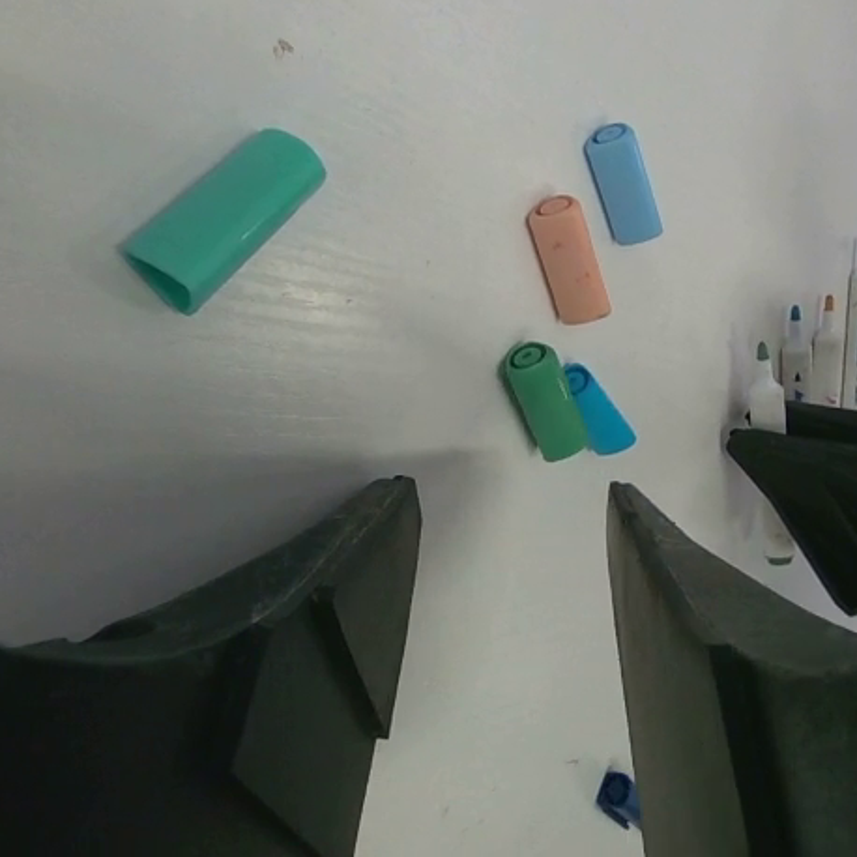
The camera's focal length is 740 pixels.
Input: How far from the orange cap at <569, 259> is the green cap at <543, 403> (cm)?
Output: The segment joining the green cap at <543, 403> and the orange cap at <569, 259> has a length of 3.5 centimetres.
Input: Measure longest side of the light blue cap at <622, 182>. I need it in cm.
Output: The actual length of the light blue cap at <622, 182> is close to 3.2 centimetres.
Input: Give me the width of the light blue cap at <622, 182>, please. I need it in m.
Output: The real width of the light blue cap at <622, 182> is roughly 0.014 metres.
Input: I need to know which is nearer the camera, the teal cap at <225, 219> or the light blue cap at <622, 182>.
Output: The teal cap at <225, 219> and the light blue cap at <622, 182> differ in depth, and the closer of them is the teal cap.
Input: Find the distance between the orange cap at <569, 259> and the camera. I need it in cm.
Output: Measured from the camera, the orange cap at <569, 259> is 17.3 centimetres away.
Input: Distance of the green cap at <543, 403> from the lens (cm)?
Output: Along the camera's viewing axis, the green cap at <543, 403> is 17.4 centimetres out.
